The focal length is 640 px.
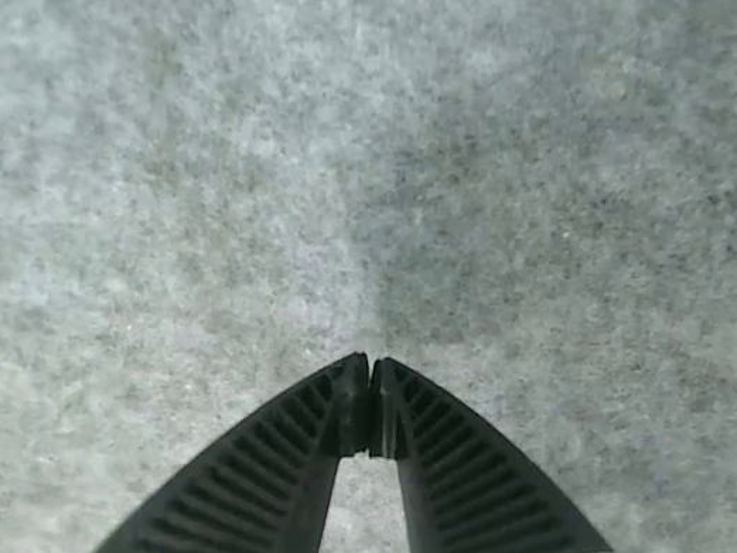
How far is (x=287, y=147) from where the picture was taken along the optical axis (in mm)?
121

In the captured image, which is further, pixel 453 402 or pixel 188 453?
pixel 188 453

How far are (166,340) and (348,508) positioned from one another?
0.054 meters

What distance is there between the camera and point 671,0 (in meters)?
0.107

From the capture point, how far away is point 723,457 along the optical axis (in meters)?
0.132

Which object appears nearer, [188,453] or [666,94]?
[666,94]

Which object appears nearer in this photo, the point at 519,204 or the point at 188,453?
the point at 519,204

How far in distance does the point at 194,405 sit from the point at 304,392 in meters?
0.036

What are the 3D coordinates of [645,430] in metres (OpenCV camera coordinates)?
(0.059, 0.033, 0.132)

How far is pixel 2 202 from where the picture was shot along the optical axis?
129 millimetres

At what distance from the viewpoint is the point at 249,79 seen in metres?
0.118

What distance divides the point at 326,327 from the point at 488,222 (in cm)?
3.9

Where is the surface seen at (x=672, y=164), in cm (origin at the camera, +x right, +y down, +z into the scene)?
(5.6, -2.1, 11.5)

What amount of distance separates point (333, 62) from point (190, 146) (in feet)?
0.102

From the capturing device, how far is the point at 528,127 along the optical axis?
116mm

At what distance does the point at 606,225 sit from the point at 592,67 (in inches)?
1.16

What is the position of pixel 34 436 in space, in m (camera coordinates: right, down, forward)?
(-0.072, 0.034, 0.144)

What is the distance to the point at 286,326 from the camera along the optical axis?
13.1 centimetres

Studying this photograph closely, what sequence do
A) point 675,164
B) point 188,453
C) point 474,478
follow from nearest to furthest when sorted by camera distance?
point 474,478, point 675,164, point 188,453

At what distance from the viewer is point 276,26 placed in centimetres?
11.5

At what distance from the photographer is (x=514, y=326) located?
12.7 centimetres

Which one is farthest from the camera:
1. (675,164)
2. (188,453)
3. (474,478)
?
(188,453)
